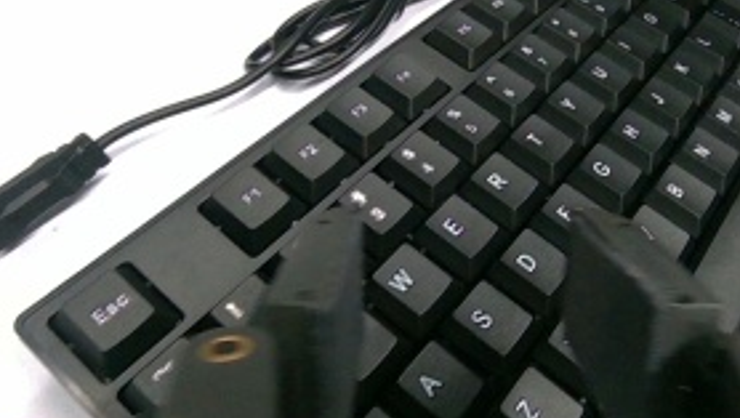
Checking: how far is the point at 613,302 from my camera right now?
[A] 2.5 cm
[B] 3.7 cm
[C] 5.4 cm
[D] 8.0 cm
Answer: [D] 8.0 cm
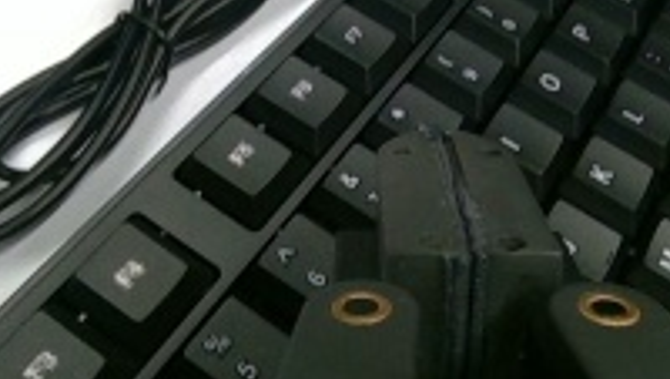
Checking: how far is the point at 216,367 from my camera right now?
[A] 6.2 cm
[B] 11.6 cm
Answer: [B] 11.6 cm
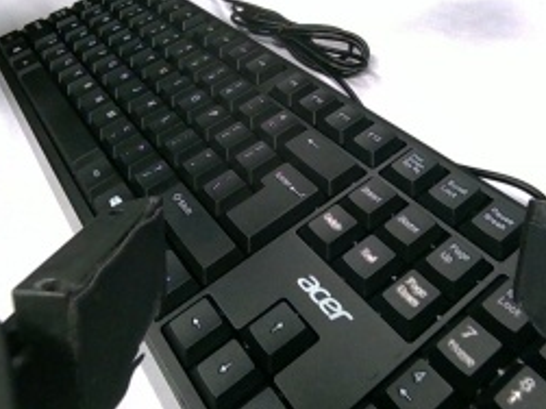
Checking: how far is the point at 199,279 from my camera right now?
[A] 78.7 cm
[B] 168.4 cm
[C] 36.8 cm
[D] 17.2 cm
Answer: [D] 17.2 cm
